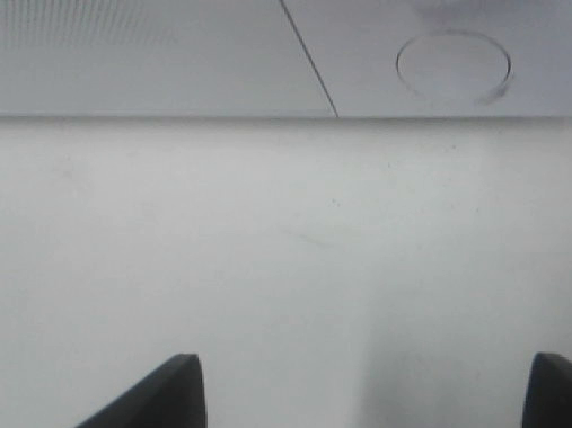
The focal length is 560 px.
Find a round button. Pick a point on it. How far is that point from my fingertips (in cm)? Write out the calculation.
Where the fingertips would meet: pixel (362, 394), depth: about 12.0 cm
Round button: pixel (447, 67), depth: about 17.4 cm
Ahead = object depth - fingertip depth = 17.4 - 12.0 = 5.4 cm
Right of the fingertips: about 2.6 cm
Down from the fingertips: about -8.7 cm
Straight-line distance = sqrt(ahead^2 + right^2 + down^2) = sqrt(5.4^2 + 2.6^2 + (-8.7)^2) = 10.6 cm
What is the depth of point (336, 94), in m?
0.196
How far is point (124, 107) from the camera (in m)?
0.227
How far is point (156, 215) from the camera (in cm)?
24.2
